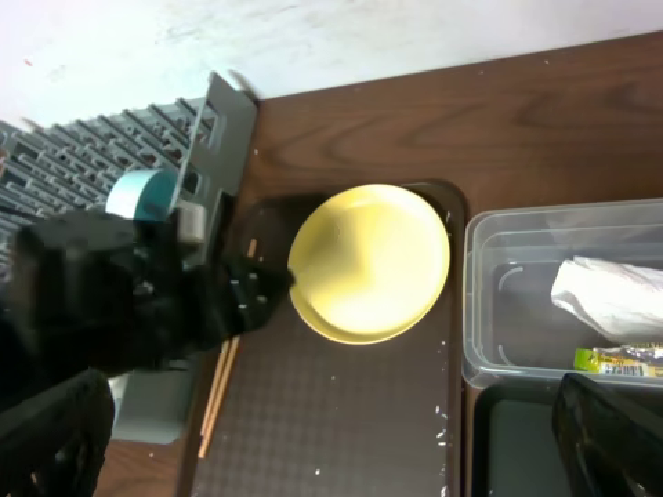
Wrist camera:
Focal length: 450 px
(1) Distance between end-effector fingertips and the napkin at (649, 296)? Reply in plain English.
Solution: The Euclidean distance from the gripper fingertips to the napkin at (649, 296) is 15.1 inches.
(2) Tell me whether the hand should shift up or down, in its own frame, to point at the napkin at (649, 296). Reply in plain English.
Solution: For pointing at the napkin at (649, 296), the required vertical shift in the gripper's own frame is down.
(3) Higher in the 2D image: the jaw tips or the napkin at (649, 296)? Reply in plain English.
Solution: The napkin at (649, 296) is higher in the 2D image.
